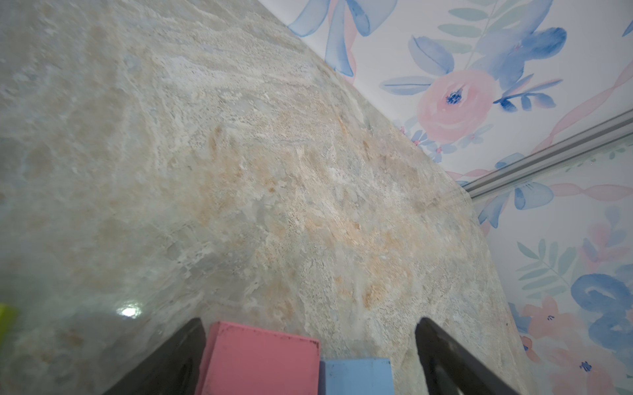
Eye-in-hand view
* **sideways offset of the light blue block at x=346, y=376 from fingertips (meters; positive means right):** +0.02
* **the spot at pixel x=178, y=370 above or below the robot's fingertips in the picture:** below
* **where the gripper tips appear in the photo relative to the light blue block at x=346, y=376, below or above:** above
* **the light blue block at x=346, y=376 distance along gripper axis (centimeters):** 1
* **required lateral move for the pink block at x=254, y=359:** left
